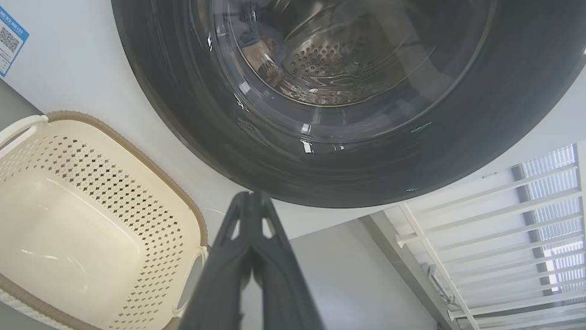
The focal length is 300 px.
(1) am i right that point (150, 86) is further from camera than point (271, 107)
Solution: no
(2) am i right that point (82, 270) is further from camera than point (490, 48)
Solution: yes
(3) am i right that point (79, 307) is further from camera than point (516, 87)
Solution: yes
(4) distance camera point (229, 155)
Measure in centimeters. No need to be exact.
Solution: 38 centimeters
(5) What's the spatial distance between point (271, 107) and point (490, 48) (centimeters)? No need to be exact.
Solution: 25 centimeters
